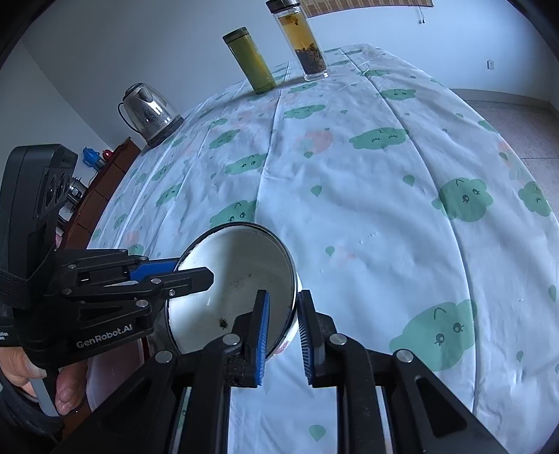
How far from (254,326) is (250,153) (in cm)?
26.9

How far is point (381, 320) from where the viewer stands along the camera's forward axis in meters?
0.12

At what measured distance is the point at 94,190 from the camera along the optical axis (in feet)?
5.18

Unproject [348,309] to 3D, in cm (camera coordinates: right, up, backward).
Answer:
(4.7, -5.6, -13.9)

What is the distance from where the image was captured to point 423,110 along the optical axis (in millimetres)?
219

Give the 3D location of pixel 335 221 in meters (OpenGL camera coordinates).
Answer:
(0.047, 0.005, -0.184)

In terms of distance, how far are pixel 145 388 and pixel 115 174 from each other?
2.56 m

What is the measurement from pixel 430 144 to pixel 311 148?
0.463ft

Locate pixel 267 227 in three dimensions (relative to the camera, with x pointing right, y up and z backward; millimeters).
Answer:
(-12, 0, -212)

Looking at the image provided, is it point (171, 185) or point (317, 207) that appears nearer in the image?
point (317, 207)

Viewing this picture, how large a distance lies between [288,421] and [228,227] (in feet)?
0.49

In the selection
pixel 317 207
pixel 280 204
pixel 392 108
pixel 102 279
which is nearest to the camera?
pixel 102 279

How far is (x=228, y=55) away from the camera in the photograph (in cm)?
137.8

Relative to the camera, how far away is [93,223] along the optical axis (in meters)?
1.55

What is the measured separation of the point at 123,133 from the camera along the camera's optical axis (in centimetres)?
197.2

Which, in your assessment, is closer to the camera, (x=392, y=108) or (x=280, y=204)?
(x=280, y=204)

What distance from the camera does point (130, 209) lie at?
16.81 inches

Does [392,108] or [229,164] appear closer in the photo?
[392,108]

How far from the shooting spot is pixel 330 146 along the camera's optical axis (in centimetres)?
24.4

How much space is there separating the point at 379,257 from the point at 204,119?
580mm

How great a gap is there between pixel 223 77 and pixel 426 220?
78.97 inches

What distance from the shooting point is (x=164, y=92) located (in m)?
1.63

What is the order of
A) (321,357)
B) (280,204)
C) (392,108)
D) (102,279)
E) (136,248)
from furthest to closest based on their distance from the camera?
(136,248), (392,108), (280,204), (102,279), (321,357)
